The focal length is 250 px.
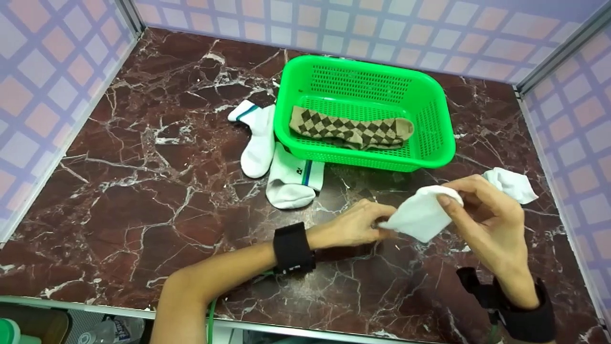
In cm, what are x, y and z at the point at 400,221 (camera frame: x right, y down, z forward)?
(13.8, 6.6, 37.3)

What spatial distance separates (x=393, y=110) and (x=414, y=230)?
1.243 feet

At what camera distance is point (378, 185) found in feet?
1.865

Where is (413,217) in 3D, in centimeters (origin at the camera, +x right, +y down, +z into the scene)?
(15.2, 5.8, 36.0)

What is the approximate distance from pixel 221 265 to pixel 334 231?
0.179 meters

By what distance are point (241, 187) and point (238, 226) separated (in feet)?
0.281

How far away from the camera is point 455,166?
2.015 feet

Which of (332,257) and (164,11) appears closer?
(332,257)

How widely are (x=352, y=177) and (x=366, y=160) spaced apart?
0.064m

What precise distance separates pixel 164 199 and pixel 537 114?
104.8 centimetres

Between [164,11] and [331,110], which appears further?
[164,11]

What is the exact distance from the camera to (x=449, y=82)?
75.0 cm

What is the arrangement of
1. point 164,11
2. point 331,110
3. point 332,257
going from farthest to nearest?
point 164,11, point 331,110, point 332,257

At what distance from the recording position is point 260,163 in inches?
21.05

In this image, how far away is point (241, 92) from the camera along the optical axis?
0.650 meters

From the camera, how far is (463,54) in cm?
73.7

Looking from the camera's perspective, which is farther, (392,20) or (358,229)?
(392,20)

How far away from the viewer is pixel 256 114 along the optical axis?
593 millimetres

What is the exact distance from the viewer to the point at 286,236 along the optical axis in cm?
39.0

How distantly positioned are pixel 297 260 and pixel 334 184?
0.225 meters

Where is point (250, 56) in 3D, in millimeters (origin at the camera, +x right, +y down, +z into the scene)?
(-164, -341, 713)

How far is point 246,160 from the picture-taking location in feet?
1.788

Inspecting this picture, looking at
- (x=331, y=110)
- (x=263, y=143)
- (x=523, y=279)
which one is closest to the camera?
(x=523, y=279)
